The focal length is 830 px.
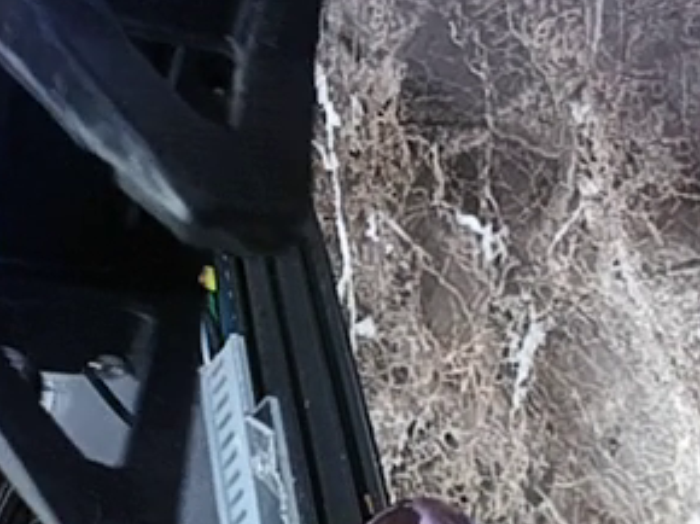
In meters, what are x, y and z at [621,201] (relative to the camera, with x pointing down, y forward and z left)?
(-0.016, 0.227, -0.077)

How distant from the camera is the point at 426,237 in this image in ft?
1.00

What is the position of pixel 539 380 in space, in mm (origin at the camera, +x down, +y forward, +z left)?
(35, 243, -57)

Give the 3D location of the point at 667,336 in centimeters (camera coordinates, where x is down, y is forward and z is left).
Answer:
(2.0, 20.5, -8.3)

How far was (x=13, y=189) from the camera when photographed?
144 mm

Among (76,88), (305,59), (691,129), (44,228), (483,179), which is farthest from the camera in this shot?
(483,179)

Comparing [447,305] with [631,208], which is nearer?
[631,208]

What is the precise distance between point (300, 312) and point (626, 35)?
20.0 centimetres

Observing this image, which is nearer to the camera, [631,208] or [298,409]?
[631,208]

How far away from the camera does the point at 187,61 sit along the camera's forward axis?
0.421 ft

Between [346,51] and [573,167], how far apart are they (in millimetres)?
171

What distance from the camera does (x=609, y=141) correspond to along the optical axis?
235mm

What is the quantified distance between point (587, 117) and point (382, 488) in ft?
0.49

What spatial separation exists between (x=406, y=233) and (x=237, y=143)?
0.723ft

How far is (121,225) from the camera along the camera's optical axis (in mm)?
157

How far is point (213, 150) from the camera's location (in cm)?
9.5

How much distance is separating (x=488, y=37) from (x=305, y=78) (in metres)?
0.19

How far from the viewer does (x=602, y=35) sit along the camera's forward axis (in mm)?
243

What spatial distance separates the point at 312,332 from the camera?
36.3 centimetres

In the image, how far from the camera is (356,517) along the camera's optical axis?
1.007ft

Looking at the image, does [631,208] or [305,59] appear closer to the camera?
[305,59]

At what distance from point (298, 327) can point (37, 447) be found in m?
0.26

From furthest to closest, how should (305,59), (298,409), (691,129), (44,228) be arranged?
(298,409) > (691,129) > (44,228) > (305,59)
